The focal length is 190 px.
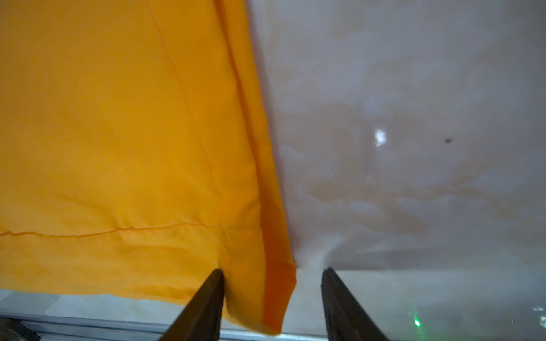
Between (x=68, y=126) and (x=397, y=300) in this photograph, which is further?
(x=397, y=300)

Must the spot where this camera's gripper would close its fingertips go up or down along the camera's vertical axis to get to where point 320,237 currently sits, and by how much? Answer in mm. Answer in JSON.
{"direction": "up", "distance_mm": 21}

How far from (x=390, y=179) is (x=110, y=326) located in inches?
12.11

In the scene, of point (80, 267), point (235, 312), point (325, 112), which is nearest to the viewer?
point (325, 112)

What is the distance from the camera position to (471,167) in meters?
0.06

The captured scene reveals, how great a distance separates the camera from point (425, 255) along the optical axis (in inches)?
3.28

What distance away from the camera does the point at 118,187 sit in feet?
0.30

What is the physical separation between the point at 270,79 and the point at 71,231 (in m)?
0.14

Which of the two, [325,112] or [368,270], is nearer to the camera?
[325,112]

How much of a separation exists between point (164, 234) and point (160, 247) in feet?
0.04

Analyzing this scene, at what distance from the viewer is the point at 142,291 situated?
13.1cm

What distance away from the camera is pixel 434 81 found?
53mm

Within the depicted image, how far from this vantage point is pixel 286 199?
8.3 cm

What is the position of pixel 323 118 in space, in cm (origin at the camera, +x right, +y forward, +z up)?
(1.7, 6.4, 1.6)

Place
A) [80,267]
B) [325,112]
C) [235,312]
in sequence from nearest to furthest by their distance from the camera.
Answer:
1. [325,112]
2. [235,312]
3. [80,267]

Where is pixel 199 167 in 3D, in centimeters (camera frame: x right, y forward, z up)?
(-2.9, 7.8, 0.1)

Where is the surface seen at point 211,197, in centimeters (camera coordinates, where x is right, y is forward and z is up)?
(-2.6, 8.4, -1.1)

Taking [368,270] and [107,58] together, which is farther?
[368,270]

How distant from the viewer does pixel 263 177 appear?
75 millimetres

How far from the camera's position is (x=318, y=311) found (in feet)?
0.40

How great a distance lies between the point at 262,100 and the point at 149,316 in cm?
21.6

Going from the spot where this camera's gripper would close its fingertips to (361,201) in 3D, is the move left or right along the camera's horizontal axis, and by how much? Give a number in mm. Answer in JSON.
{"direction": "right", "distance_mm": 37}

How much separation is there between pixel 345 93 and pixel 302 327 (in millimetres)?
145

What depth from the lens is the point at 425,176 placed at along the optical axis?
2.63 inches

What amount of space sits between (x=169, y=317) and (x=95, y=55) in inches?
7.50

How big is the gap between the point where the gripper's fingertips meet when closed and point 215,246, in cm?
3.0

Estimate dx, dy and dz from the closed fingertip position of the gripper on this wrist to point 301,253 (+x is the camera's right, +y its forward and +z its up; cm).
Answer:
(1.7, 0.3, 1.0)
